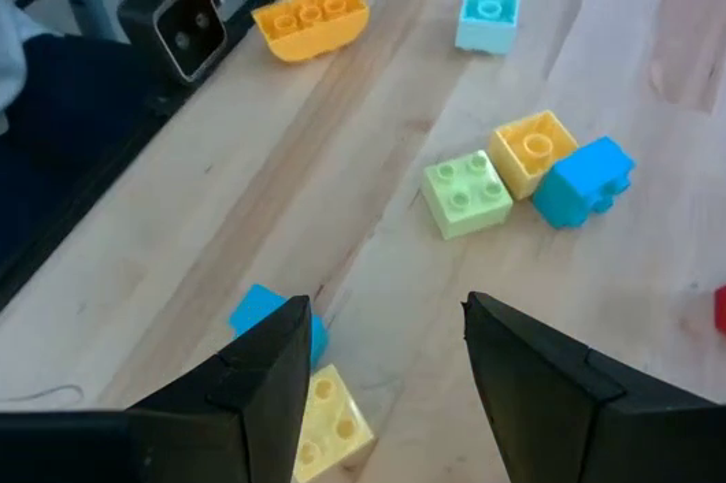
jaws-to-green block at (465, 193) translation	Right: 39 millimetres, then up: 6 millimetres, then forward: 102 millimetres.
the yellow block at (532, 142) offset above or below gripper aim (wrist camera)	Up: 26 millimetres.
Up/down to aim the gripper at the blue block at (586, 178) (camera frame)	Up.
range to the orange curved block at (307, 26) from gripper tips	214 millimetres.
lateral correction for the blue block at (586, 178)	Right.
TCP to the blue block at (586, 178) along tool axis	95 millimetres.
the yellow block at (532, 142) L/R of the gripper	Right.
